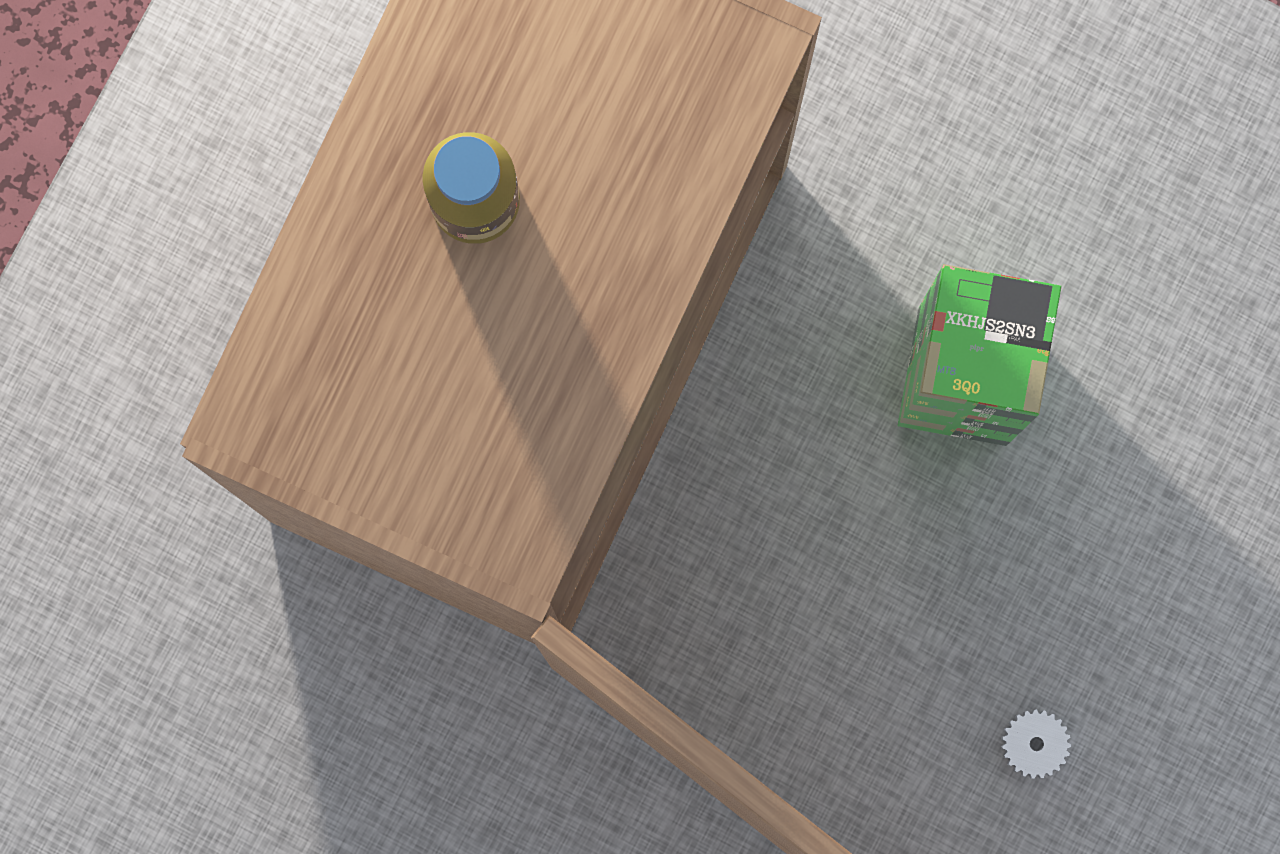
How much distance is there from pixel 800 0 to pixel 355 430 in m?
0.603

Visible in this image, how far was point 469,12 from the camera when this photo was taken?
1.973m

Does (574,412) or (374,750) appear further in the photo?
(374,750)

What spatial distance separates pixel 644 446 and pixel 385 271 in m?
0.476

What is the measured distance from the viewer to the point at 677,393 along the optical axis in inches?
95.11

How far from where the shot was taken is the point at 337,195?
1.965 m

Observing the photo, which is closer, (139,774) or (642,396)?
(642,396)

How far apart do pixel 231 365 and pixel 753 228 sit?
0.544m

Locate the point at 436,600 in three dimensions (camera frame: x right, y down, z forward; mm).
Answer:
(-121, 103, 2415)

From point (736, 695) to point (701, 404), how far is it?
174 millimetres

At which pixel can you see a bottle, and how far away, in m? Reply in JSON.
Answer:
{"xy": [471, 187], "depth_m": 1.868}

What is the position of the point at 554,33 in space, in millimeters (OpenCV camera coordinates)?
(-41, -191, 1972)

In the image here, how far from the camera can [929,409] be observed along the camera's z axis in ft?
7.544

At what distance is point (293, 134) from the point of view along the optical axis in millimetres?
2440

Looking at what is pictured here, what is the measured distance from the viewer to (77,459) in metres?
2.422

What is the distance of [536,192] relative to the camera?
1965 mm

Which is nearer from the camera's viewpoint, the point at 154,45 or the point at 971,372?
the point at 971,372

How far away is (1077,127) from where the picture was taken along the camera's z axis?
2.440 m
